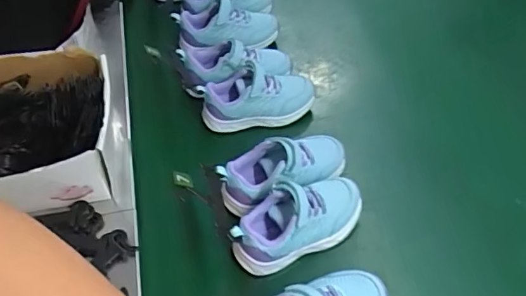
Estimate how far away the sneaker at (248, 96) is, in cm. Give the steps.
Opposite edges: (203, 101), (314, 88)
Real size across the line of sight ≈ 15.7 cm
Apparent size = √((314 − 203)² + (101 − 88)²) = 112 px
Focal length ≈ 480 px
Depth = focal length × real size ÷ apparent size = 480 × 15.7 ÷ 112 = 67.3 cm
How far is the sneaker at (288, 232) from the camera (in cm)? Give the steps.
Opposite edges: (231, 250), (360, 191)
Real size across the line of sight ≈ 16.1 cm
Apparent size = √((360 − 231)² + (250 − 191)²) = 142 px
Depth = focal length × real size ÷ apparent size = 480 × 16.1 ÷ 142 = 54.4 cm
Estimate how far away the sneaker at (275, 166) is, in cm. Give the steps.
Opposite edges: (220, 191), (340, 141)
Real size across the line of sight ≈ 16.0 cm
Apparent size = √((340 − 220)² + (191 − 141)²) = 130 px
Depth = focal length × real size ÷ apparent size = 480 × 16.0 ÷ 130 = 59.1 cm
